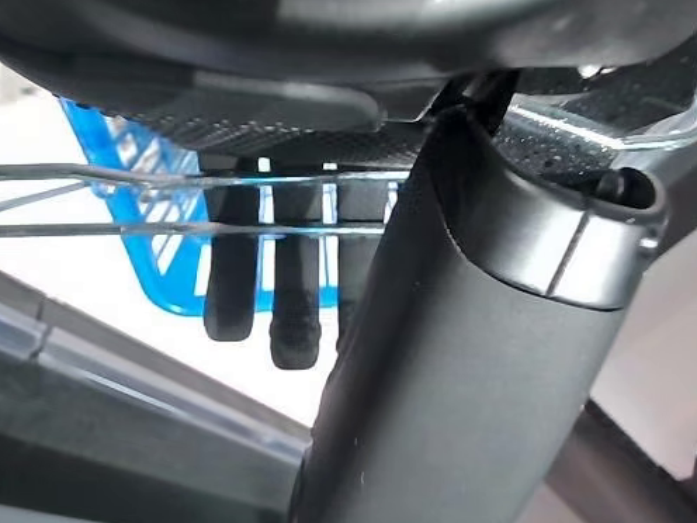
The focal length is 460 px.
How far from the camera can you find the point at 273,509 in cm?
101.1

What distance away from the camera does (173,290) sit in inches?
13.32

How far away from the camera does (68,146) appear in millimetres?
602

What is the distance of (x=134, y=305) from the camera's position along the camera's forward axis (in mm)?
771

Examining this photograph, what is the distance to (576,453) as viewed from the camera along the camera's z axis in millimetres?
1088

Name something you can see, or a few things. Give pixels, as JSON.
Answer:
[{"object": "basket", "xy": [165, 260]}]
